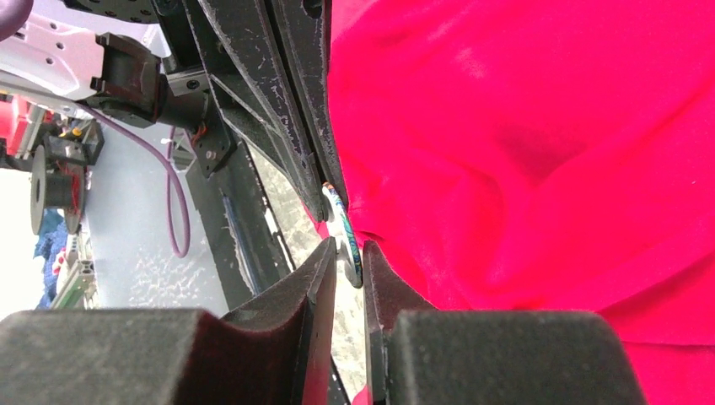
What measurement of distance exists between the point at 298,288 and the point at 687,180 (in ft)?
0.72

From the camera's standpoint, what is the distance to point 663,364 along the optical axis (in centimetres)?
19.5

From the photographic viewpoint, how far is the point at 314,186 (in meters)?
0.14

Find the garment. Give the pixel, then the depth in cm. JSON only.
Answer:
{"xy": [523, 126], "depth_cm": 25.2}

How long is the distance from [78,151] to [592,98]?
37.08 inches

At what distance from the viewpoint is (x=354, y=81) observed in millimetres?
337

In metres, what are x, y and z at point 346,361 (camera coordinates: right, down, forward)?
(-0.016, 0.145, 0.329)

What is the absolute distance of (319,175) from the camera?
0.15m

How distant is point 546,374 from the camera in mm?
30

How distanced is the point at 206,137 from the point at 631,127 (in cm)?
47.0

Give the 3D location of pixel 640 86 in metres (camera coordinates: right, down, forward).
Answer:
(0.162, -0.067, 0.212)

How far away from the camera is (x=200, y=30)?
14.3cm

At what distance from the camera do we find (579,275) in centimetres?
20.2

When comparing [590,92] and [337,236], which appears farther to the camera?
[590,92]

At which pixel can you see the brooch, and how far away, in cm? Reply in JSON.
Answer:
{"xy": [346, 241], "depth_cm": 13.6}

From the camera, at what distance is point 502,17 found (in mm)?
268

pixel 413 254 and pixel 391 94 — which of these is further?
pixel 391 94

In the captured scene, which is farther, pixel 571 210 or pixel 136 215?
pixel 136 215

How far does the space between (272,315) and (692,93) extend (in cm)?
24.5
